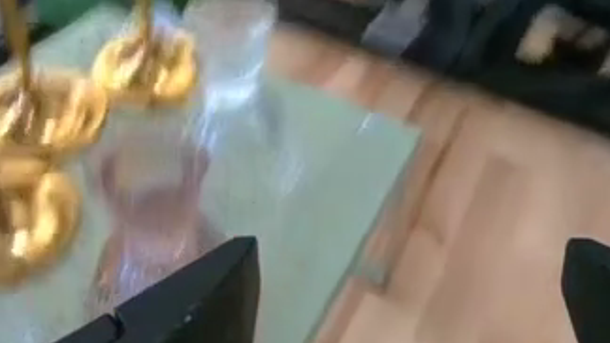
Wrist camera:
At what distance from the camera does the spot at pixel [514, 115] appear? No need to be exact.
The z-distance from the camera to the spot at pixel [514, 115] is 0.61 m.
Has the spot at pixel [465, 104] got more than 0.26 m of space between it and the camera? (yes/no)
Yes.
In terms of distance to the camera, which is greater: the spot at pixel [85, 36] or the spot at pixel [238, 108]?
Given the spot at pixel [85, 36] and the spot at pixel [238, 108], the farther one from the lens is the spot at pixel [85, 36].
How far back from the lens is the spot at pixel [283, 49]? No need to be exact.
The spot at pixel [283, 49] has a depth from the camera of 0.66 m.
i need the depth for the spot at pixel [168, 221]
No need to be exact.
The estimated depth of the spot at pixel [168, 221] from the camera is 0.29 m.
